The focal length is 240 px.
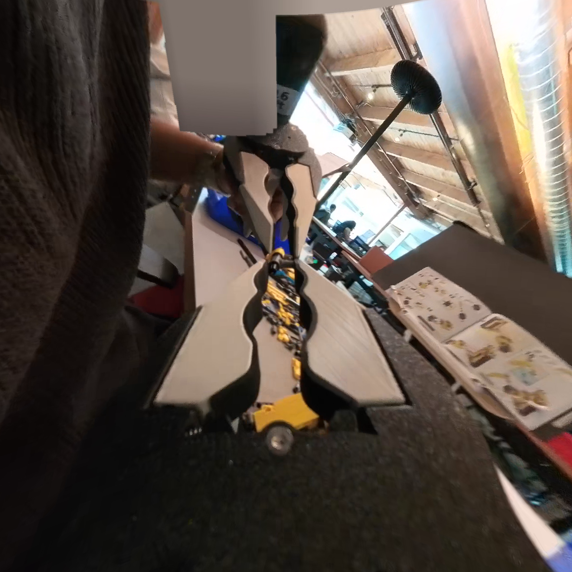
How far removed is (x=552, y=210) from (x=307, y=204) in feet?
14.22

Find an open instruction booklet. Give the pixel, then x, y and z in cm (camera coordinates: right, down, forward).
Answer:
(450, 326), at (35.4, 8.7, 53.2)

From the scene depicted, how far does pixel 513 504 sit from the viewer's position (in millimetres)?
493

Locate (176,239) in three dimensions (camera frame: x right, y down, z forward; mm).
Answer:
(-418, -179, 921)

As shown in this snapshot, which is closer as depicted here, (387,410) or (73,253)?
(387,410)

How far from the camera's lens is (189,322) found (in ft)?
0.29

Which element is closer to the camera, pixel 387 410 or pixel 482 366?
pixel 387 410

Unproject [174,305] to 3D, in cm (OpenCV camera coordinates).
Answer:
(-32.8, 5.6, 70.7)

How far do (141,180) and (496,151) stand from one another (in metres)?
4.05

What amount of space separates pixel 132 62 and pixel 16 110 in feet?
0.34

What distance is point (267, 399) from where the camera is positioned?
27.6 centimetres

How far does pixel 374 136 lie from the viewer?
1760 mm

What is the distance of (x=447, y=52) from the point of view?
216.2 cm

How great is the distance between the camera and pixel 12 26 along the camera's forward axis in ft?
0.26

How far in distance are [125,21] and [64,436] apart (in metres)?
0.25

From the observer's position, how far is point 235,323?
3.48 inches

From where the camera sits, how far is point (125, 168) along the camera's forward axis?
0.17 meters

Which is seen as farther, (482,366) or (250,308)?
(482,366)
